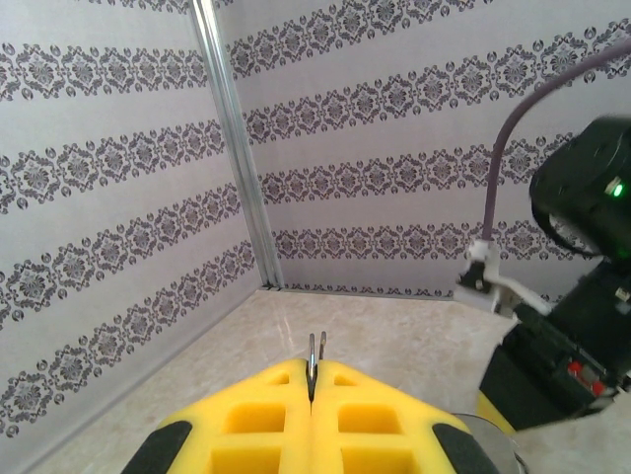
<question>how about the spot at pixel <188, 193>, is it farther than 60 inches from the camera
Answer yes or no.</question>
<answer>no</answer>
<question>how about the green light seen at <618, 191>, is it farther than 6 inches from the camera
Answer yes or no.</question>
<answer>yes</answer>
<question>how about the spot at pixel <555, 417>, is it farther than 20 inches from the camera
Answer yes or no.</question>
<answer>no</answer>
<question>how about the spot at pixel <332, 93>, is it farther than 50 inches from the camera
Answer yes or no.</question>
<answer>no</answer>
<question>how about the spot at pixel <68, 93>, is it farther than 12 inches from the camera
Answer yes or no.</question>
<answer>yes</answer>
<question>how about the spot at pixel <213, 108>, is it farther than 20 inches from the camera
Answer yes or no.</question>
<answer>yes</answer>
